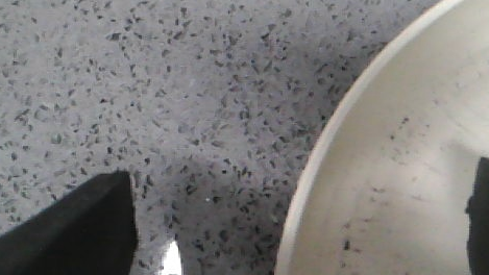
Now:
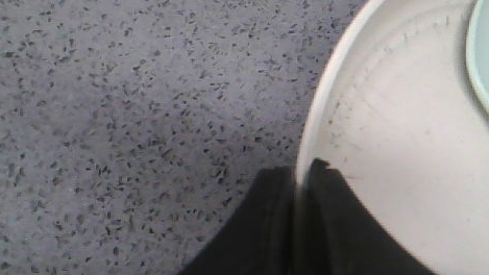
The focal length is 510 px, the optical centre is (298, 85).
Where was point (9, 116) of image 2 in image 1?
[126, 112]
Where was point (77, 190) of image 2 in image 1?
[214, 199]
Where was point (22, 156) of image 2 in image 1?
[146, 161]
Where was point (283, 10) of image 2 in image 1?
out of view
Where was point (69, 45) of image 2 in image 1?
[180, 16]
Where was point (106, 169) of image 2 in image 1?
[244, 171]
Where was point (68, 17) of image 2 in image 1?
out of view
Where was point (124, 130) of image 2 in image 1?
[259, 119]
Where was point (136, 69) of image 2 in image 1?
[263, 37]
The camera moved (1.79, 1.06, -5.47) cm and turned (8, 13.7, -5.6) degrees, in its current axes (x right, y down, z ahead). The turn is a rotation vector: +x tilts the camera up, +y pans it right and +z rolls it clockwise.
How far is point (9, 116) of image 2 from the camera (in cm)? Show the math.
Match in image 1: (126, 112)
Lens distortion: small
Without the rotation = (126, 112) rotated by (-8, -13.7, 5.6) degrees = (-35, 167)
Shift in y = 167 - 116 = 51 px
Pixels from centre = 167 - 85 = 82 px
Depth = (focal length * move down - pixels from centre * move ahead) / shift = (510 * 1.06 - 82 * (-5.47)) / 51 = (540.6 - (-448.54)) / 51 = 989.14 / 51 = 19.4 cm
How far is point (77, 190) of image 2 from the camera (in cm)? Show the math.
Match in image 1: (214, 199)
Lens distortion: small
Without the rotation = (214, 199) rotated by (-8, -13.7, 5.6) degrees = (58, 273)
Shift in y = 273 - 190 = 83 px
Pixels from centre = 273 - 85 = 188 px
Depth = (focal length * move down - pixels from centre * move ahead) / shift = (510 * 1.06 - 188 * (-5.47)) / 83 = (540.6 - (-1028.36)) / 83 = 1568.96 / 83 = 18.9 cm
